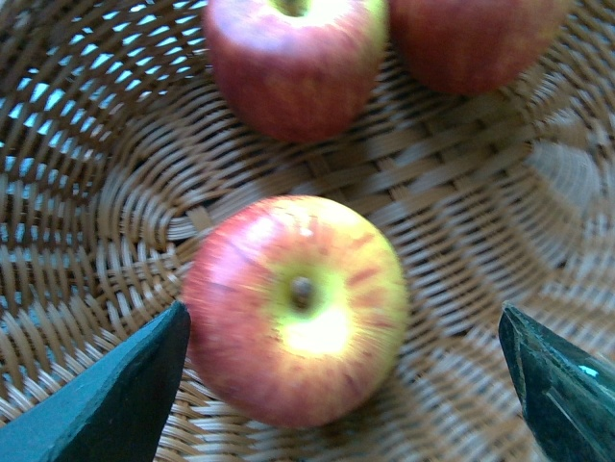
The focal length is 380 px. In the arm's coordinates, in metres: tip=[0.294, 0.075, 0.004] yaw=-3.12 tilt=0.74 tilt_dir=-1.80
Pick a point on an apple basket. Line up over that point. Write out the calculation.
Apple basket: pixel (127, 156)
Where the gripper would land: (335, 315)
Error right in the image: about -0.075 m
Error up in the image: about 0.069 m
Image right, in the arm's axes = (cos(yaw), sin(yaw)) = (cos(-3.12), sin(-3.12)) = (-1.000, -0.022)
Image up, in the arm's axes = (-sin(yaw), cos(yaw)) = (0.022, -1.000)
Move = error right * image right + error up * image up = -0.075 * (-1.000, -0.022) + 0.069 * (0.022, -1.000) = (0.077, -0.067) m
New position = tip + move = (0.294, 0.075) + (0.077, -0.067) = (0.371, 0.008) m
Distance to move = sqrt(0.077^2 + (-0.067)^2) = 0.102 m
Lined up to begin with (within 0.02 m)? 0.102 >= 0.02, so no
